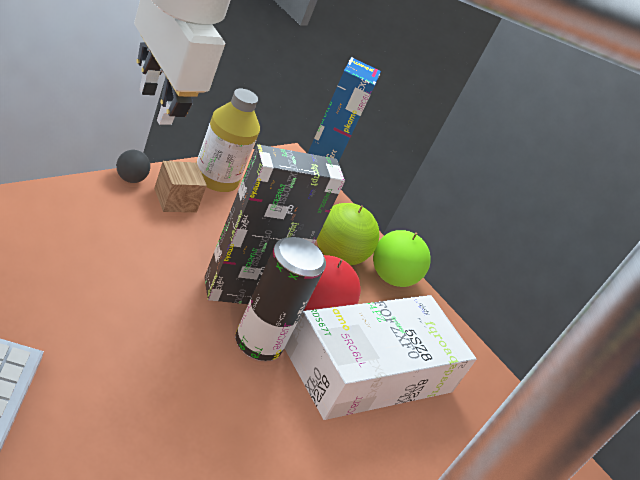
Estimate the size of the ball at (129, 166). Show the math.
True size ≈ 3.8 cm
Opposite edges: (116, 166), (149, 166)
Size in pixels = 149 - 116 = 33 px
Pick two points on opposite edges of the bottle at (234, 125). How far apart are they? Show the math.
True size ≈ 13.4 cm
Opposite edges: (211, 189), (248, 90)
Size in pixels = √((248 - 211)² + (189 - 90)²) = 106 px
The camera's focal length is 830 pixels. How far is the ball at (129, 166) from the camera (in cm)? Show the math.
Distance = focal length × true size / size in pixels = 830 × 3.8 / 33 = 95.6 cm
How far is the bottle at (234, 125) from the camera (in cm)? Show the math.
Distance = focal length × true size / size in pixels = 830 × 13.4 / 106 = 104.9 cm
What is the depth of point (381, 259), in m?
1.01
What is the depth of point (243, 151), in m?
1.02
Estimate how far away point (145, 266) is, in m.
0.90
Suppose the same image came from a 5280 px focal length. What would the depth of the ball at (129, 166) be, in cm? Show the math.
Distance = focal length × true size / size in pixels = 5280 × 3.8 / 33 = 608.0 cm
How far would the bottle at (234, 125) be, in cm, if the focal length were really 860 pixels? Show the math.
Distance = focal length × true size / size in pixels = 860 × 13.4 / 106 = 108.7 cm
